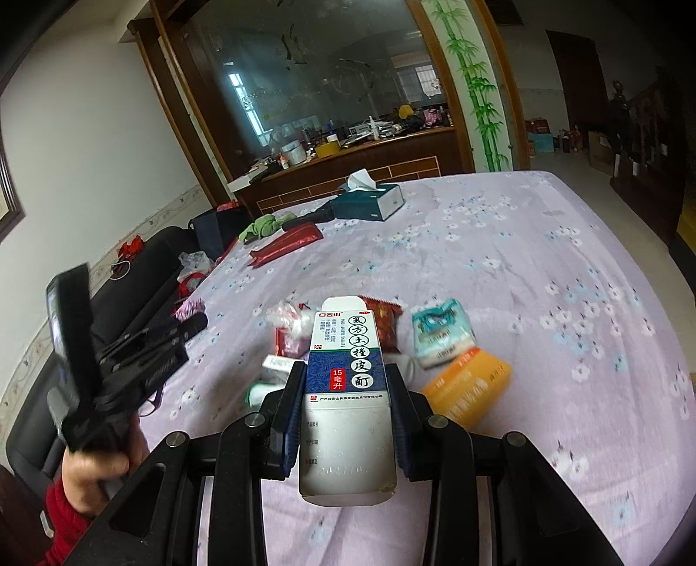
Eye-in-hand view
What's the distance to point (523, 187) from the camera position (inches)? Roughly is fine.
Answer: 18 inches.
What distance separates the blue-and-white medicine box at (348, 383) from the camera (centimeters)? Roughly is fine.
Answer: Close to 10 centimeters.
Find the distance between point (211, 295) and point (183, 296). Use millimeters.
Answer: It's about 796 millimeters.
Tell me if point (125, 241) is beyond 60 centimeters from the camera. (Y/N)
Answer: Y
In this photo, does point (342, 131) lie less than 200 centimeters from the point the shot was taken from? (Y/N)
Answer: Y
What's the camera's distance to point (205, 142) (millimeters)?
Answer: Somewhere near 1328 millimeters.
